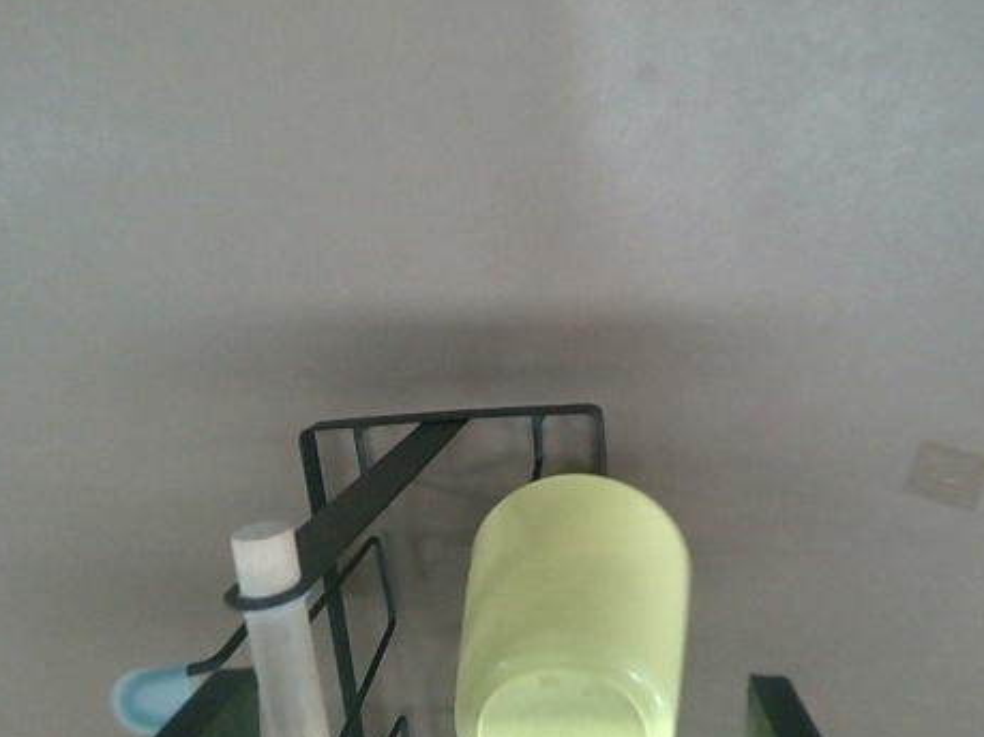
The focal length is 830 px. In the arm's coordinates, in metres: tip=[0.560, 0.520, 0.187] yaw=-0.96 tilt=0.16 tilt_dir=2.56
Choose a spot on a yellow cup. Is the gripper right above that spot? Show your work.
Yellow cup: at (575, 600)
Spot straight below the gripper: (534, 630)
Gap right in the picture: about 0.008 m
Gap up in the picture: about 0.001 m
Picture right, in the arm's axes = (cos(yaw), sin(yaw)) = (cos(-0.96), sin(-0.96)) = (0.574, -0.819)
Picture up, in the arm's axes = (-sin(yaw), cos(yaw)) = (0.819, 0.574)
Move = gap right * picture right + gap up * picture up = 0.008 * (0.574, -0.819) + 0.001 * (0.819, 0.574) = (0.005, -0.006) m
New position = tip + move = (0.560, 0.520) + (0.005, -0.006) = (0.565, 0.514) m
Distance to move = sqrt(0.005^2 + (-0.006)^2) = 0.008 m
Lined up (within 0.02 m)? 0.008 < 0.02, so yes
